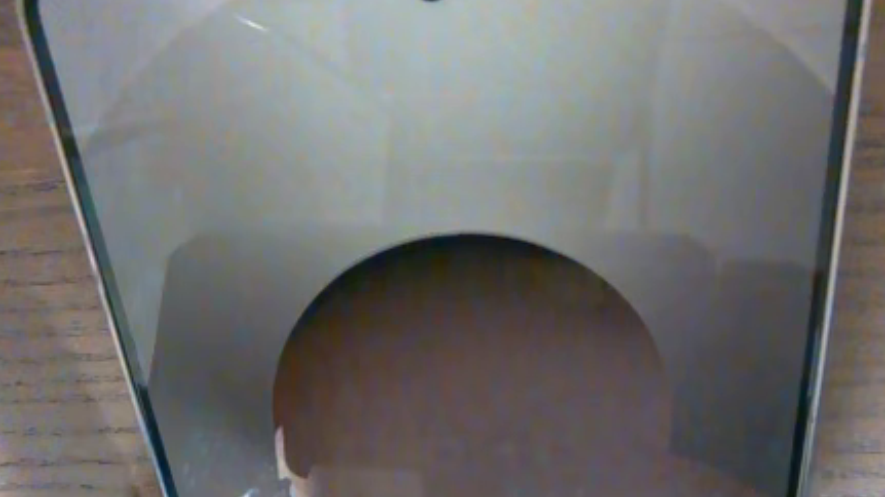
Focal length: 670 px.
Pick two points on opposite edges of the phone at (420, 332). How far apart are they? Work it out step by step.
Actual span ≈ 8.7 cm
Edges: (116, 332), (824, 332)
Span in pixels = 824 − 116 = 708 px
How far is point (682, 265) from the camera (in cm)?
7.7
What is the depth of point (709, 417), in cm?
8.5
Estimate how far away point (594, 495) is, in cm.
9.0
